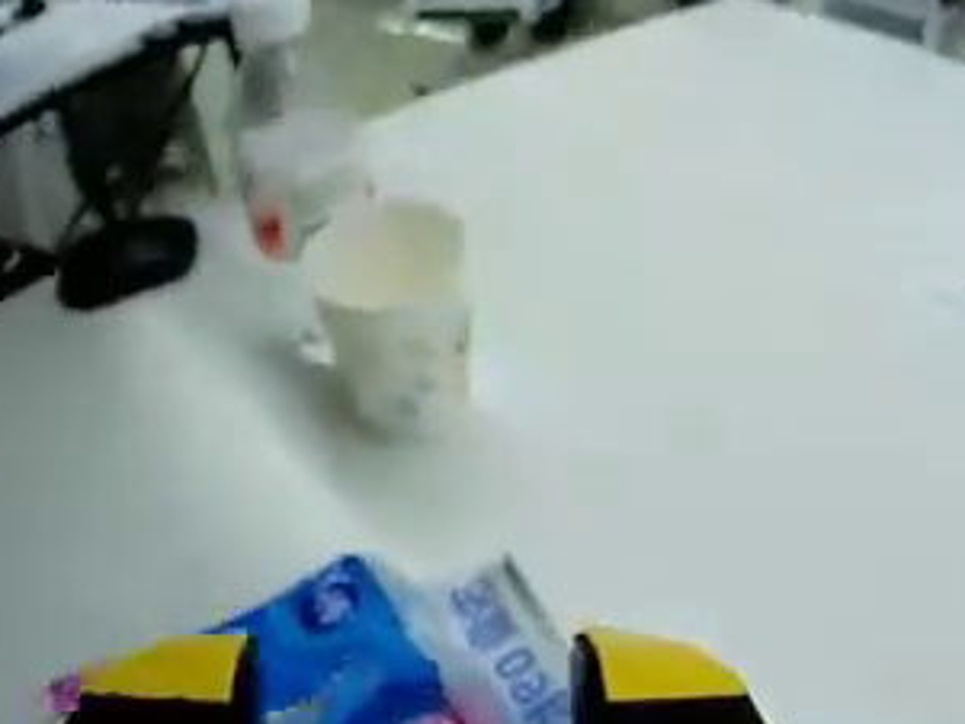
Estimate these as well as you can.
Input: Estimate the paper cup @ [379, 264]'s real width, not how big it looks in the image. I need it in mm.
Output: 54 millimeters
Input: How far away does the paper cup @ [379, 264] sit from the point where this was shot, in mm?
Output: 260 millimeters
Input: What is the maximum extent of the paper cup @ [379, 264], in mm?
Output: 97 millimeters
